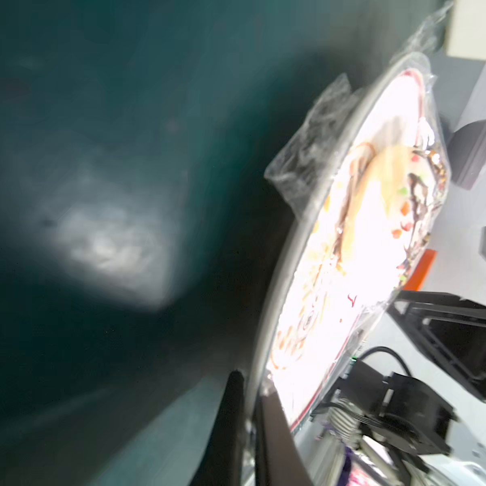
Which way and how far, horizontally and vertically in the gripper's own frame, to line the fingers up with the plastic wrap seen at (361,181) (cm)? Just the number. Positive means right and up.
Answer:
[+4.7, +5.7]
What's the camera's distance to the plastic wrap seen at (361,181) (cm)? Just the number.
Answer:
11.3
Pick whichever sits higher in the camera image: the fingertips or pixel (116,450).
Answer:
the fingertips
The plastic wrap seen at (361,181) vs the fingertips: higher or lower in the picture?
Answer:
higher
